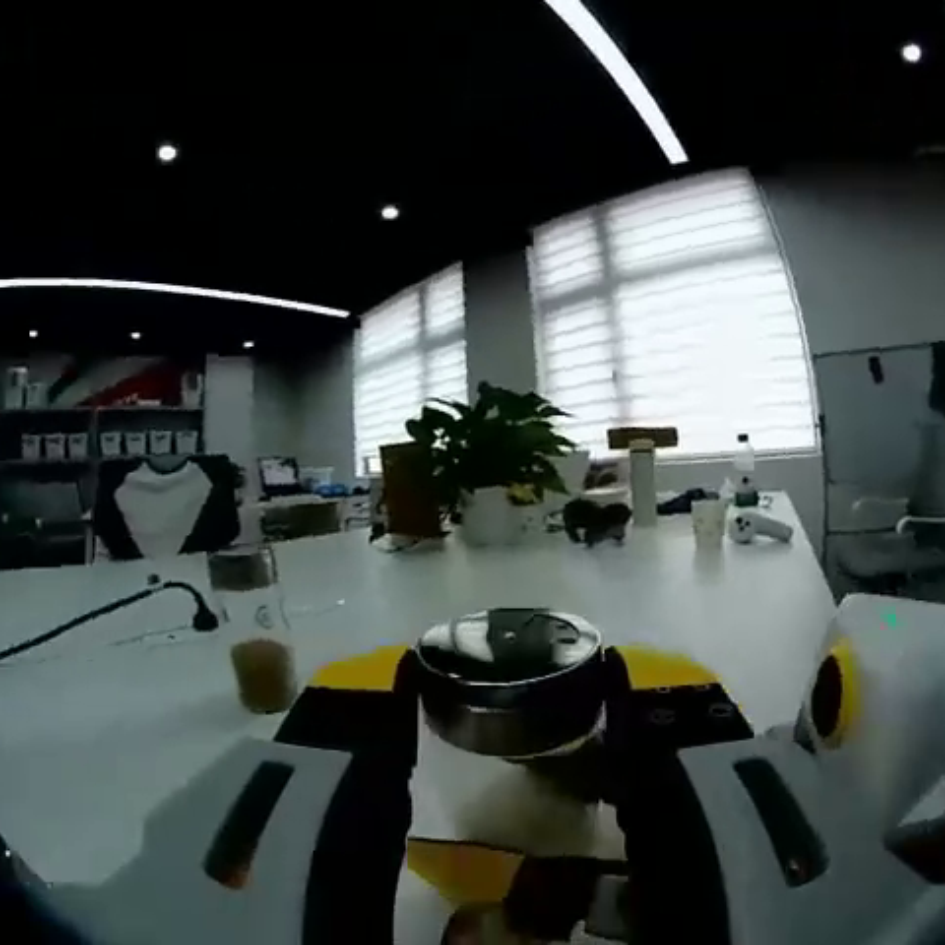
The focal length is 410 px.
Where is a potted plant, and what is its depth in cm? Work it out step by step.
Pixel: (491, 447)
Edge pixels: (434, 487), (557, 435)
Size in the image = √((557 - 434)² + (487 - 435)²) = 134 px
Actual size ≈ 30.3 cm
Distance = focal length · actual size / size in the image = 410 · 30.3 / 134 = 92.7 cm
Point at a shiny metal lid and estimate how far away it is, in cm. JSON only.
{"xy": [508, 644], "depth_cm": 11.3}
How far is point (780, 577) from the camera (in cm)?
46.6
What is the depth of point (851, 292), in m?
1.477
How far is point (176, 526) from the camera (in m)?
0.809
